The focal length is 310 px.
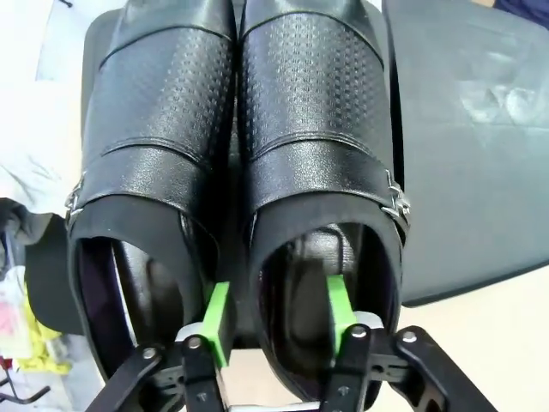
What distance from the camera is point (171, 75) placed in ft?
0.451

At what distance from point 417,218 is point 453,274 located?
0.066 meters

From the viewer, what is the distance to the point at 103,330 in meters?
0.144

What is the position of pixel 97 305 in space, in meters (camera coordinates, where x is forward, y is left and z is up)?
(0.144, 0.097, -0.051)

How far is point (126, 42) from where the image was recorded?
0.144m

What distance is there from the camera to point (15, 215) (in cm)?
65.6

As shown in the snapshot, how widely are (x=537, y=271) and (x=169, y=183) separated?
1.435 ft

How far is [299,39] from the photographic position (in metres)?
0.136

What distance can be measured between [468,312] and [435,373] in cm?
27.9

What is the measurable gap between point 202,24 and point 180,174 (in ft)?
0.280

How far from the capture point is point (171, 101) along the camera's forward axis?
0.446ft

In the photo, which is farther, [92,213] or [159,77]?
[159,77]

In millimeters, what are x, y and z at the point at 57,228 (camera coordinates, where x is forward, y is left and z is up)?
(755, 641, -48)

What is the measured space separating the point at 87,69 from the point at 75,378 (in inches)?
61.22

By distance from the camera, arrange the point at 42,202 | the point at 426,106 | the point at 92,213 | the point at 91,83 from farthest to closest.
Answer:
the point at 42,202
the point at 426,106
the point at 91,83
the point at 92,213

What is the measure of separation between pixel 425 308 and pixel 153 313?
264mm

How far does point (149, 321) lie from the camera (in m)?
0.169

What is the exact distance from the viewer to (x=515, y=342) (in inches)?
11.66

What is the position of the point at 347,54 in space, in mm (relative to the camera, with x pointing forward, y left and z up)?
(139, -36, 79)

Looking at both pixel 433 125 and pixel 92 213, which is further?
pixel 433 125

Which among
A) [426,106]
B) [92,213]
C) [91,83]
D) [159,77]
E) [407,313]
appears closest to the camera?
[92,213]

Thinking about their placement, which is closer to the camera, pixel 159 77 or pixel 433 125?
pixel 159 77

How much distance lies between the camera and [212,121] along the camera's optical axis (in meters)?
0.145
